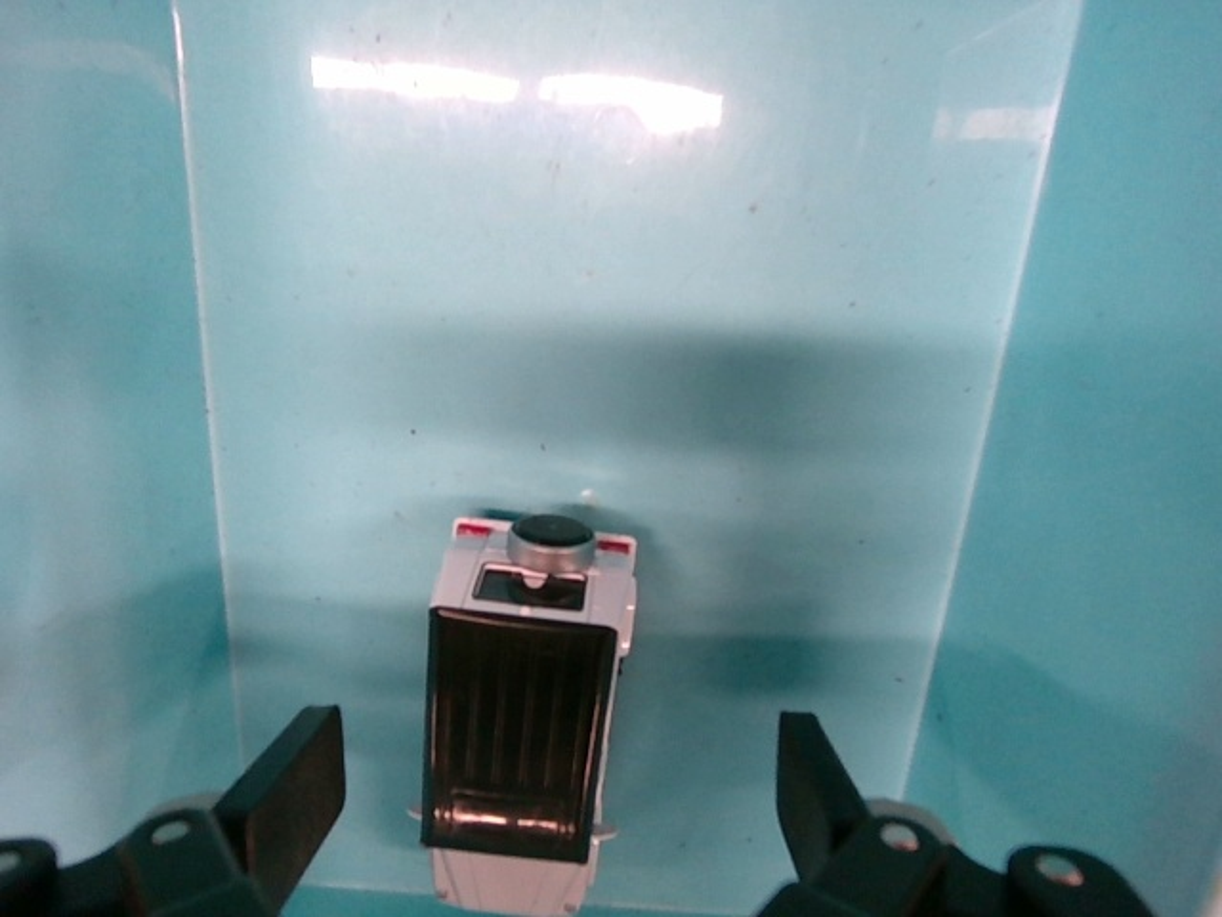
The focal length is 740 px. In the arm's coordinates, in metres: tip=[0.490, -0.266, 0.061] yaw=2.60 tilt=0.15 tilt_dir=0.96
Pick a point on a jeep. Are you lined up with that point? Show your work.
Jeep: at (526, 709)
Going straight down, the gripper lands at: (569, 708)
Gap right in the picture: about -0.009 m
Gap up in the picture: about 0.000 m
Picture right, in the arm's axes = (cos(yaw), sin(yaw)) = (cos(2.60), sin(2.60)) = (-0.857, 0.516)
Picture up, in the arm's axes = (-sin(yaw), cos(yaw)) = (-0.516, -0.857)
Move = gap right * picture right + gap up * picture up = -0.009 * (-0.857, 0.516) + 0.000 * (-0.516, -0.857) = (0.008, -0.005) m
Target = tip + move = (0.490, -0.266) + (0.008, -0.005) = (0.498, -0.271) m
Distance to move = sqrt(0.008^2 + (-0.005)^2) = 0.009 m
Lined up (within 0.02 m)? 0.009 < 0.02, so yes
